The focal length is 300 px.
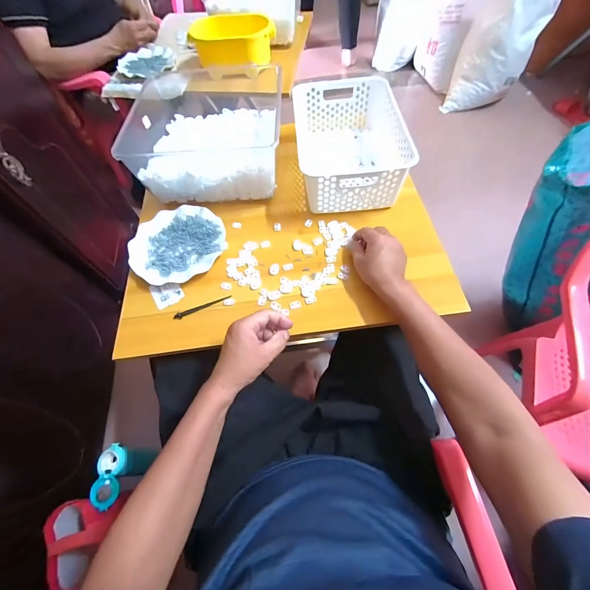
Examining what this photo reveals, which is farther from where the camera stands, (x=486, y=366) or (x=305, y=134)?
(x=305, y=134)

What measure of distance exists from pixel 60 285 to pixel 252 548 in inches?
32.50

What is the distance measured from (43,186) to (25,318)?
325 millimetres

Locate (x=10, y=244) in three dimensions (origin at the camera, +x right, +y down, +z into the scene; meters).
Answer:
(-0.645, -0.114, 0.676)

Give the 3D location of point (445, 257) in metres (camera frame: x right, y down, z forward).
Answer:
(0.263, -0.066, 0.522)

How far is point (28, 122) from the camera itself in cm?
71.2

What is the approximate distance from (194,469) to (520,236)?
838 mm

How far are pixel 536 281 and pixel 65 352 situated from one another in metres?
1.241

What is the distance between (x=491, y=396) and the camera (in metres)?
0.334

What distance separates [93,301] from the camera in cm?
89.7

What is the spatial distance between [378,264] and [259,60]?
80.2 cm

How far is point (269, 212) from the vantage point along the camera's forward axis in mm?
629

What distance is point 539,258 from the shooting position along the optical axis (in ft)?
2.317

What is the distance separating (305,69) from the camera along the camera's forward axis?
1.959 meters

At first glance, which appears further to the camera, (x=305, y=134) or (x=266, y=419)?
(x=305, y=134)

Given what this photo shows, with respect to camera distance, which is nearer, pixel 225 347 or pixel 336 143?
pixel 225 347

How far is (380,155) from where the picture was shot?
0.677 meters

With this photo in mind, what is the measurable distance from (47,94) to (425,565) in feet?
3.977

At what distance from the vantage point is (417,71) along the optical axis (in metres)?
1.705

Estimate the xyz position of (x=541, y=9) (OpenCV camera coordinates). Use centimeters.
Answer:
(100.9, -116.8, 121.7)

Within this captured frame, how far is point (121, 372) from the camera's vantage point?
96.6 centimetres

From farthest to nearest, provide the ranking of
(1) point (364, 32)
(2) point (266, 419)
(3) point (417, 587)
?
(1) point (364, 32), (2) point (266, 419), (3) point (417, 587)

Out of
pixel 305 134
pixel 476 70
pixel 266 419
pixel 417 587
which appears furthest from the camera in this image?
pixel 476 70
